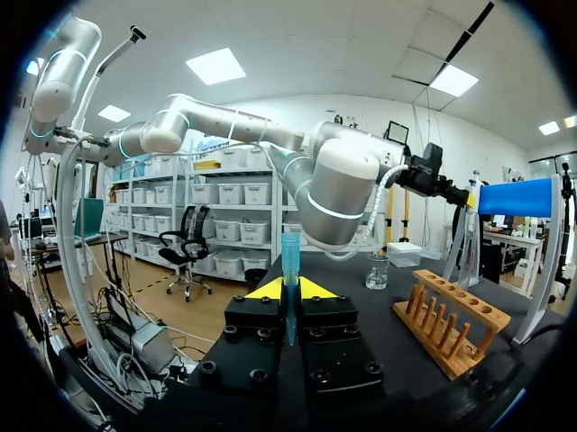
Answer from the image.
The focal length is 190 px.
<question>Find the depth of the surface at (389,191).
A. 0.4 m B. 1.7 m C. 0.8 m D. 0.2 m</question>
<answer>B</answer>
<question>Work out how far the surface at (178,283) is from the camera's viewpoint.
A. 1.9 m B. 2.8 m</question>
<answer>A</answer>
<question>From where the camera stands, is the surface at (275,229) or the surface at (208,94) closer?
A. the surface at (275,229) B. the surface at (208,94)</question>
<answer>A</answer>
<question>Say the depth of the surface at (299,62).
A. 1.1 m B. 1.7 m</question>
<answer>B</answer>
